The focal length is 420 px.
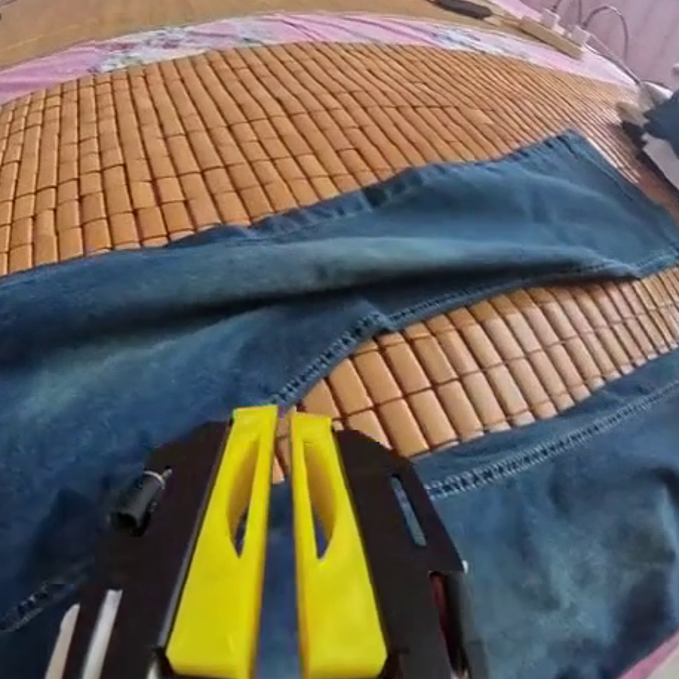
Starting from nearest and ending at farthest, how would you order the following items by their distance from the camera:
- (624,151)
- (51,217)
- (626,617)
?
(626,617) < (51,217) < (624,151)

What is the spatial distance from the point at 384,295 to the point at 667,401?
0.30 metres

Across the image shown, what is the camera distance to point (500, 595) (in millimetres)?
229

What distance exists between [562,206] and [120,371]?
501 millimetres

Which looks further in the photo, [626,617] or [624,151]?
[624,151]

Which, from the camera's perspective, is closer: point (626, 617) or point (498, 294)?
point (626, 617)

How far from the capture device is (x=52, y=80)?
51.2cm

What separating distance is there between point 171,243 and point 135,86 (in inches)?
14.00

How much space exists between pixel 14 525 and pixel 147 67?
65.1 cm

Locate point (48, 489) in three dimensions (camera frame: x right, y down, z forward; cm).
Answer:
(-18.1, 8.8, 20.8)

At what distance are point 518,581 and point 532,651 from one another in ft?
0.16

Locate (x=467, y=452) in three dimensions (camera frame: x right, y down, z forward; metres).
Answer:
(0.091, 0.077, 0.280)

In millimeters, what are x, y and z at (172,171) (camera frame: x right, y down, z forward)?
(-168, -180, 401)

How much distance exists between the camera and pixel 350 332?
31.8cm

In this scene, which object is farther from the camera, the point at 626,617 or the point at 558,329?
the point at 558,329

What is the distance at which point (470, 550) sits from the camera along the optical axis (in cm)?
23.7

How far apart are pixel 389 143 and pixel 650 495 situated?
46.1 cm

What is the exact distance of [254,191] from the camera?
15.74 inches

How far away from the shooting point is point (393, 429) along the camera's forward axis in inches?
11.35

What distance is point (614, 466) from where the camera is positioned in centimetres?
29.3

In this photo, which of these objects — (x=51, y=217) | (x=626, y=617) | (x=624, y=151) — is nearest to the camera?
(x=626, y=617)

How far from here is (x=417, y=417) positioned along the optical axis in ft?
0.98

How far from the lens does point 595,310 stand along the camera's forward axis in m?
0.40
